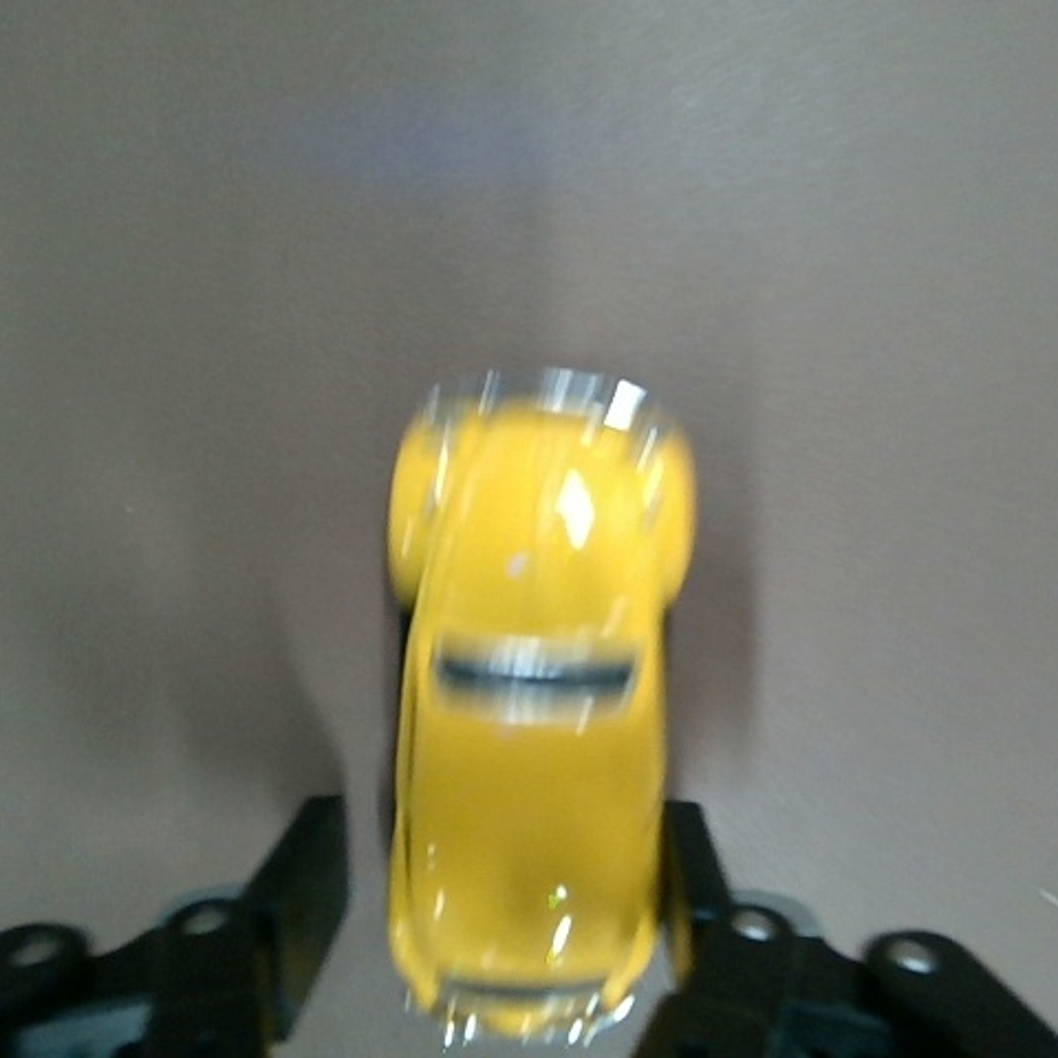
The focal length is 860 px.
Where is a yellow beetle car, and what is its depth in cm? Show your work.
Location: (543, 505)
Endpoints: (402, 705), (662, 705)
Size in the image = 662 - 402 = 260 px
Physical size: about 4.0 cm
Depth = focal length * physical size / size in the image = 860 * 4.0 / 260 = 13.2 cm
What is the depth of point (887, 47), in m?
0.14
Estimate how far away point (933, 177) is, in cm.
14.4
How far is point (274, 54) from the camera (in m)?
0.14
